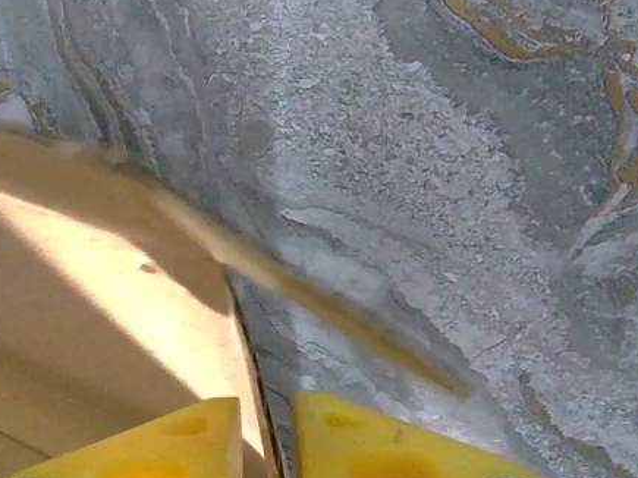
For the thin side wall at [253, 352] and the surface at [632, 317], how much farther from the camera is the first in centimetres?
The front-to-back separation from the surface at [632, 317] back to the thin side wall at [253, 352] is 3.4 centimeters.

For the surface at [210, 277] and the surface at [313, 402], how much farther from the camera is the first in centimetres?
The front-to-back separation from the surface at [313, 402] back to the surface at [210, 277] is 8.5 centimeters.

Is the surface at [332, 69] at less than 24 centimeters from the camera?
Yes

